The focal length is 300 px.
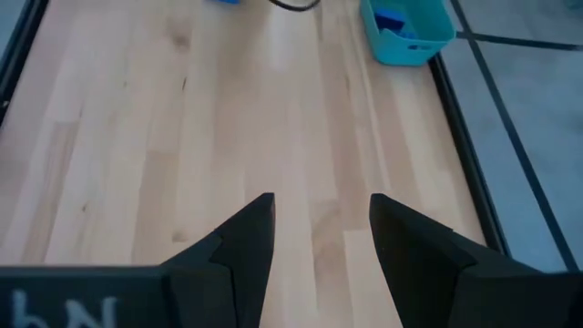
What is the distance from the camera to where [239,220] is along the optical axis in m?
0.08

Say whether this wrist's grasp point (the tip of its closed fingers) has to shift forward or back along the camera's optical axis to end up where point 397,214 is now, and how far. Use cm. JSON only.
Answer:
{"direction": "back", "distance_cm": 2.1}

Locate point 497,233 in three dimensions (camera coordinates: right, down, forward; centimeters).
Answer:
(33.4, 11.6, 47.2)

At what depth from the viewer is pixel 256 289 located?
0.278ft

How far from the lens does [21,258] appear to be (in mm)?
347

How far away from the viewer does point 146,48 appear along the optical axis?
500mm

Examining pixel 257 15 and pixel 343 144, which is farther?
pixel 257 15

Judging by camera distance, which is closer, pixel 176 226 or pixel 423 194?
pixel 176 226

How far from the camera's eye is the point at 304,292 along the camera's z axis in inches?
15.45

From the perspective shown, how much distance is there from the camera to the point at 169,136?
445mm

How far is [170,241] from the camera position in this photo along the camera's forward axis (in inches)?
15.16

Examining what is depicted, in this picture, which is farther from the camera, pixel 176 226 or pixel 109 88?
pixel 109 88

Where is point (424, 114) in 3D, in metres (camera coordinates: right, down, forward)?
(0.256, -0.090, 0.562)

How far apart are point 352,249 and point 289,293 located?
11.1cm

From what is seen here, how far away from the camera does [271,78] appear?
20.68 inches

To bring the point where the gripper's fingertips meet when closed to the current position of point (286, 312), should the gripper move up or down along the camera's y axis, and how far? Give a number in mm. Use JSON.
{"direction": "down", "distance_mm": 175}

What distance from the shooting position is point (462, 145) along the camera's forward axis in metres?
0.54

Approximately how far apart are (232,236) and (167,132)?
416 millimetres

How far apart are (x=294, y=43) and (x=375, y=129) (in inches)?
9.00

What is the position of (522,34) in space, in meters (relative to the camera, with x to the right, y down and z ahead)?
(1.732, -0.952, 2.186)

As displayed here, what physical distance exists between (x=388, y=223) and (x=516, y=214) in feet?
6.02

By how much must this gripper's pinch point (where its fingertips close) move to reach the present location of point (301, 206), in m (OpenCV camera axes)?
(0.005, 0.048, 0.331)

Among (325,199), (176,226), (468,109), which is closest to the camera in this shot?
(176,226)

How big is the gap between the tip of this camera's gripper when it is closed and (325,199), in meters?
0.35

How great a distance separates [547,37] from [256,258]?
10.034ft

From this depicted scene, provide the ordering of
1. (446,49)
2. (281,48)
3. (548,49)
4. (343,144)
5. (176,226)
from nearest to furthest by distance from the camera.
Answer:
1. (176,226)
2. (343,144)
3. (281,48)
4. (446,49)
5. (548,49)

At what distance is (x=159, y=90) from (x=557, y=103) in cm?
245.7
